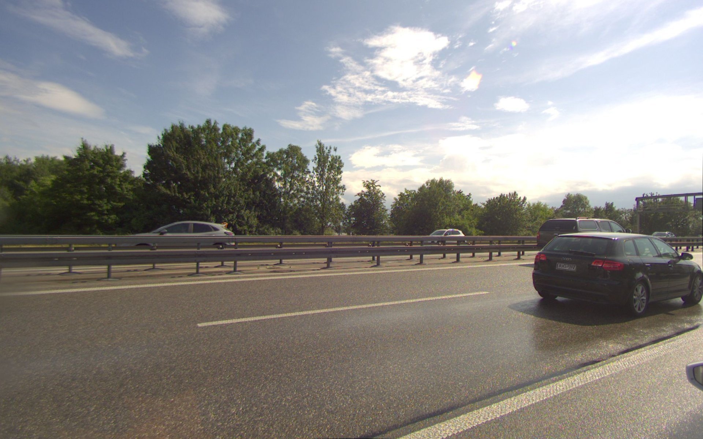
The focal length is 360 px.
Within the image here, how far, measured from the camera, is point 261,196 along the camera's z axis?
3755 centimetres

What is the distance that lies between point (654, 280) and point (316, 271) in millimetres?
7573

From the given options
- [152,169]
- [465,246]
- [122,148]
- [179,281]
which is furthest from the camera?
[152,169]

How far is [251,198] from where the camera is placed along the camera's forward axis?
3564 centimetres

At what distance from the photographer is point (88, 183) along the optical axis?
1188 inches

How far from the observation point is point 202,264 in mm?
11763

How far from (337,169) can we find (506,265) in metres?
29.8

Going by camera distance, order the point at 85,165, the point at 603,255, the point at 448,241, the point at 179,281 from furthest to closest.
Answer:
1. the point at 85,165
2. the point at 448,241
3. the point at 179,281
4. the point at 603,255

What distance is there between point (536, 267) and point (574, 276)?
72 centimetres

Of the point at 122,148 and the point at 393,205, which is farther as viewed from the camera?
the point at 393,205

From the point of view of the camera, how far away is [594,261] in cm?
594

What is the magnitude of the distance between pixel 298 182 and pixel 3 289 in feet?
122

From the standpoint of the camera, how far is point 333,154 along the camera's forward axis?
4073 centimetres

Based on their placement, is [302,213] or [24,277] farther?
[302,213]

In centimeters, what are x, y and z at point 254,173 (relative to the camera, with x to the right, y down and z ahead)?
(-1105, -514, 3991)

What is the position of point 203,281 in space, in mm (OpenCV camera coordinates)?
(-3476, 1315, 8328)

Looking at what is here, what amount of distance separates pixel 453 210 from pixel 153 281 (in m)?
50.7

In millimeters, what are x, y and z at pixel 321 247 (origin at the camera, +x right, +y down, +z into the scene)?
(-1038, 786, 11414)

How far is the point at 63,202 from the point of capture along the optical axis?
90.9ft

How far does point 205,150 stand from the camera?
37426mm

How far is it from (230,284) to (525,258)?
624cm

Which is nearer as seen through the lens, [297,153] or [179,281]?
[179,281]

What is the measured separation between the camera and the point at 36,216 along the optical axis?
96.7 ft
